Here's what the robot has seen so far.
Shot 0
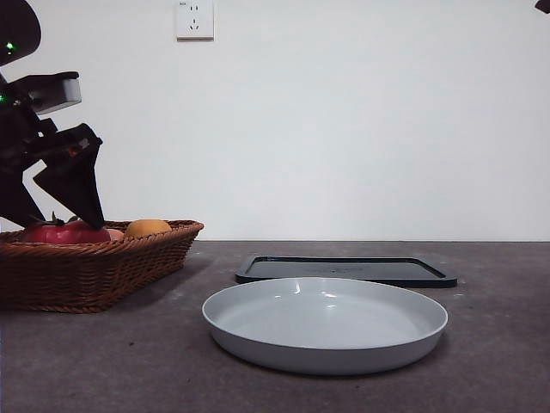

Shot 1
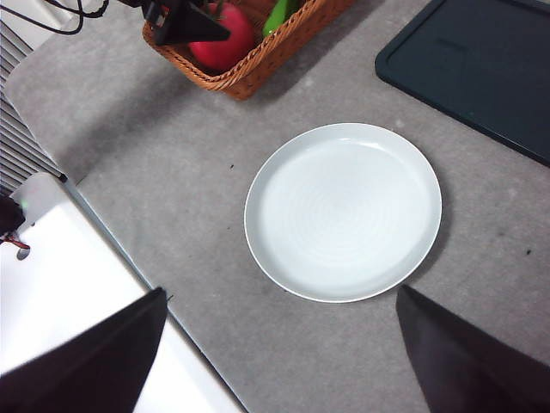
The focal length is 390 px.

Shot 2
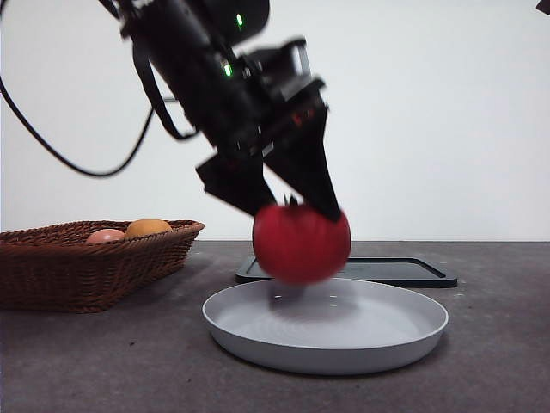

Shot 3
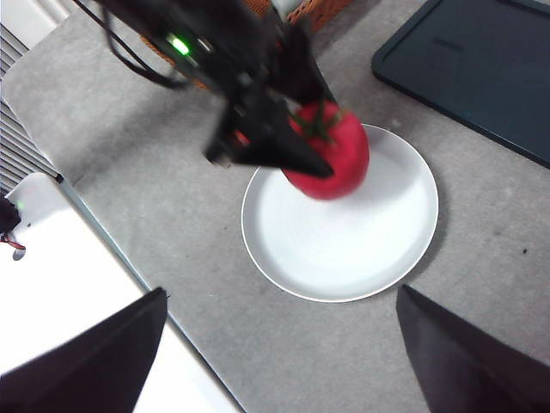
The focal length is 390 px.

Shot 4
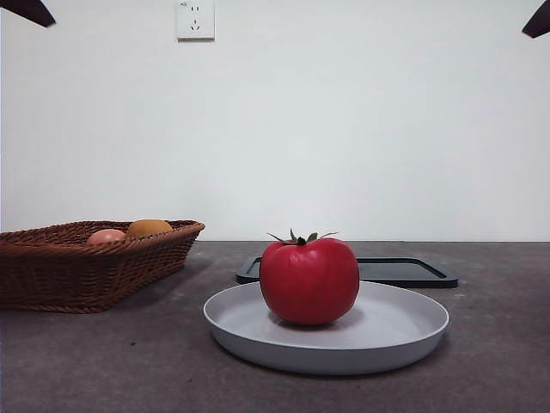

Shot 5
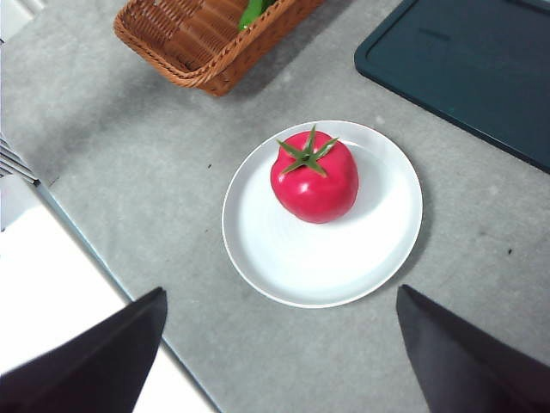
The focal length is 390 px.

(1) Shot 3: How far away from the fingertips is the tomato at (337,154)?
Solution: 19.7 cm
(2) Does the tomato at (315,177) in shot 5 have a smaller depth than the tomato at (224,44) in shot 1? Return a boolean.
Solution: True
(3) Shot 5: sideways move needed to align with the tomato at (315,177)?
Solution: Right by 2.7 cm
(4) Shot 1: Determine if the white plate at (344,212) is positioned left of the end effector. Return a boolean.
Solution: False
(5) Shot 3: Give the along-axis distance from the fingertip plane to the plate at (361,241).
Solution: 21.8 cm
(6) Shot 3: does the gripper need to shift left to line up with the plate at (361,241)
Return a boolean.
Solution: False
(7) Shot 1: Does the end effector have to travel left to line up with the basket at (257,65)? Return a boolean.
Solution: True
